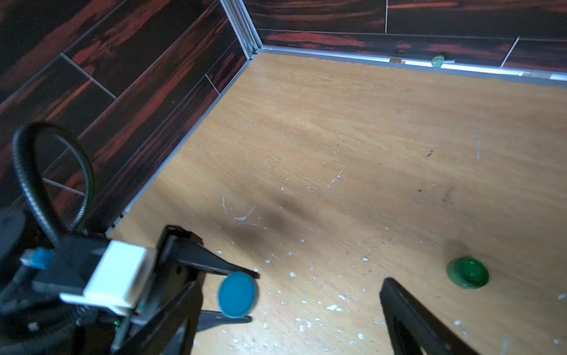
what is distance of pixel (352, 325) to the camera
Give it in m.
About 0.276 metres.
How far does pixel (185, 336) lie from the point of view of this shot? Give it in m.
About 0.084 metres.
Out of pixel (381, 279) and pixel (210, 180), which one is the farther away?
Pixel (210, 180).
